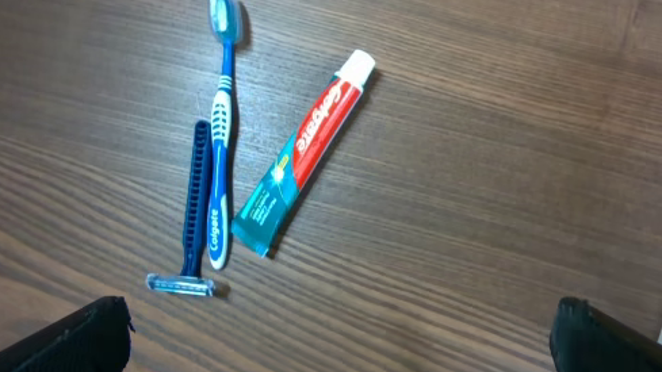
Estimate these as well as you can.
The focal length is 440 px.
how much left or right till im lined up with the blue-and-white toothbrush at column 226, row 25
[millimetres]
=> left by 78
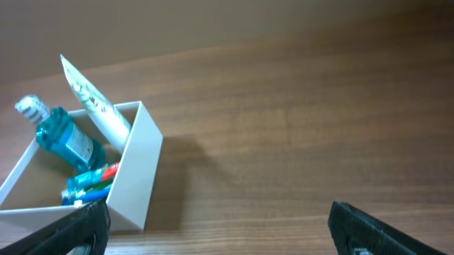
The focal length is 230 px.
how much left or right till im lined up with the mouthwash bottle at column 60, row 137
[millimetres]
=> left by 261
